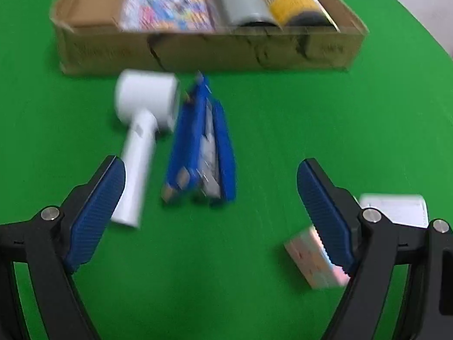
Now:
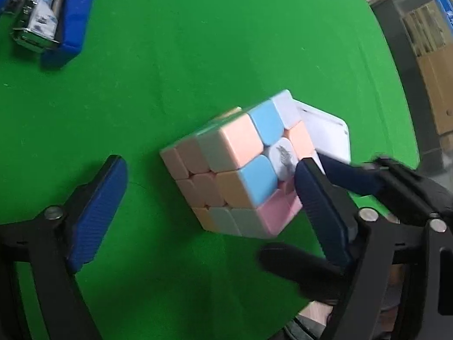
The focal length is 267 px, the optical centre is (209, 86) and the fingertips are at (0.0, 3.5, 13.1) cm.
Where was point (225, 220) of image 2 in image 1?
[320, 279]
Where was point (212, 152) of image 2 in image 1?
[308, 241]
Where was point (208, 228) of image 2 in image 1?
[313, 286]
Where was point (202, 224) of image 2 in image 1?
[310, 284]
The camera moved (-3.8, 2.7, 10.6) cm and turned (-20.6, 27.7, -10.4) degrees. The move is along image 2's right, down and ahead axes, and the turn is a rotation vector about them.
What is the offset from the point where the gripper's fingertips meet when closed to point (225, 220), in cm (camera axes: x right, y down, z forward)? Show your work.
In image 1: (320, 279)
Lens distortion: too large to triangulate
Estimated depth: about 12.1 cm
Right of the camera: about 0.8 cm
Down from the camera: about 6.7 cm
From the fingertips = (right, down, depth) - fingertips = (0.8, 6.7, 12.1) - (0.0, 3.5, 13.1) = (0.8, 3.2, -1.0) cm
Is that point where the fingertips would close? no
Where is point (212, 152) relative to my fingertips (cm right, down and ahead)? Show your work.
In image 1: (308, 241)
Lens distortion: too large to triangulate
Estimated depth: about 11.2 cm
Right of the camera = (x - centre x) * depth / focal length = (212 - 209) * 11.2 / 267 = 0.1 cm
Down from the camera = (y - centre y) * depth / focal length = (152 - 86) * 11.2 / 267 = 2.8 cm
From the fingertips = (right, down, depth) - fingertips = (0.1, 2.8, 11.2) - (0.0, 3.5, 13.1) = (0.1, -0.7, -1.9) cm
Is that point where the fingertips would close? maybe
